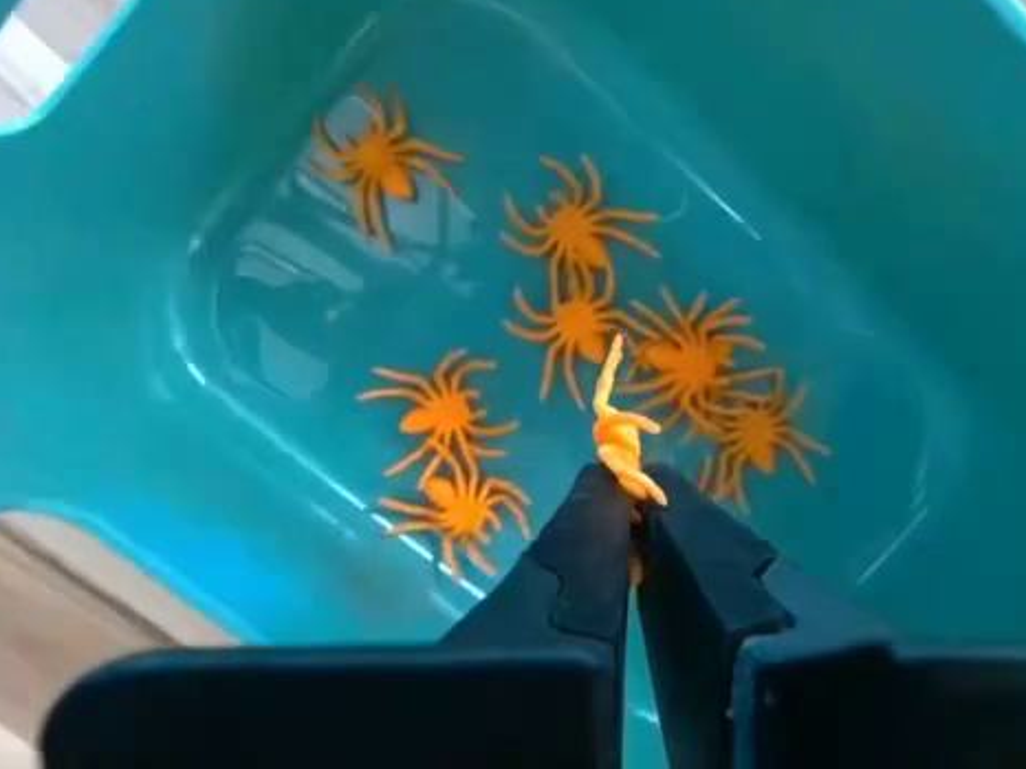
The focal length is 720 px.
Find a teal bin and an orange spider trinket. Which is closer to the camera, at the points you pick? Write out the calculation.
Teal bin: pixel (133, 307), depth ≈ 14.2 cm
Orange spider trinket: pixel (685, 349), depth ≈ 16.5 cm
Comparison: 14.2 < 16.5
Answer: teal bin
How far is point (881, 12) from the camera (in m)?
0.10
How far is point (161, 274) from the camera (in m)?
0.15
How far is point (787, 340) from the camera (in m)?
0.17
